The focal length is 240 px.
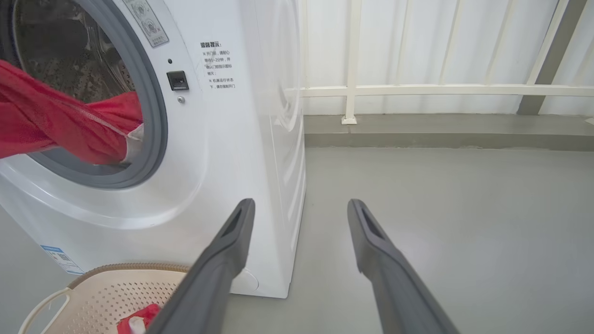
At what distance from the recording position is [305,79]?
1.231 m

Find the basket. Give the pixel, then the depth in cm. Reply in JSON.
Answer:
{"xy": [102, 292], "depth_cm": 45.8}

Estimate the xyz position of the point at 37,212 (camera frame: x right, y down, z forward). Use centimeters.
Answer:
(-54.0, 9.3, 45.0)

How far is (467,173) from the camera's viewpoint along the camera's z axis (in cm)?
92.1

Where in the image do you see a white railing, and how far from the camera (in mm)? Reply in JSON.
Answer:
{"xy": [442, 89], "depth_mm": 1132}

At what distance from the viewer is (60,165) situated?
404 mm

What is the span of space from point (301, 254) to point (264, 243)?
262 millimetres

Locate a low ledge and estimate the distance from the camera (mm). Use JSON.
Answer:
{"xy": [442, 134], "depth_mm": 1082}

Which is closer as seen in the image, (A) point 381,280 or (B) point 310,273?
(A) point 381,280

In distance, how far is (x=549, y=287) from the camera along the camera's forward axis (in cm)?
49.7

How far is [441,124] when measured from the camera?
1.164 metres

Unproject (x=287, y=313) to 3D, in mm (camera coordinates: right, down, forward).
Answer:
(-22, 325, 493)

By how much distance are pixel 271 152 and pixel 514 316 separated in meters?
0.610

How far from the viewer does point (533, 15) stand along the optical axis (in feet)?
3.405

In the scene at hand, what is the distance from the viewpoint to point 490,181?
2.825ft

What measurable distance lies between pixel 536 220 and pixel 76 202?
1189mm

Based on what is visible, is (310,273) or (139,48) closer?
(139,48)

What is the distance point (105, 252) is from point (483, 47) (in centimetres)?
158.7

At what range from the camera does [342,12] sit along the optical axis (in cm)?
110.4

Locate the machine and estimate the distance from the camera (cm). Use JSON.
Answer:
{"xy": [227, 139], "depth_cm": 30.6}

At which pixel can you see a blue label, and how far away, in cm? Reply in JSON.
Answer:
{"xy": [60, 256], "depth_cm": 53.3}

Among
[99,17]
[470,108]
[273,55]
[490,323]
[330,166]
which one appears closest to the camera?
[99,17]
